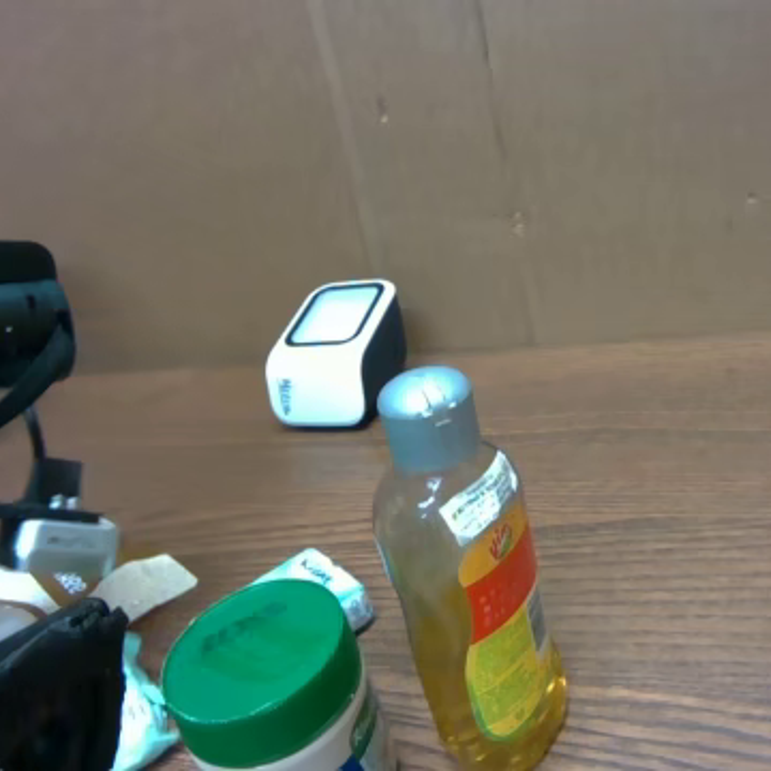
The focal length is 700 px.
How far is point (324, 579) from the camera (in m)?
0.356
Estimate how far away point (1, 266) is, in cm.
29.9
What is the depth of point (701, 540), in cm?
37.6
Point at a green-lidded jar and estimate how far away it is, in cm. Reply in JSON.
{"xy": [270, 703], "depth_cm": 21.8}
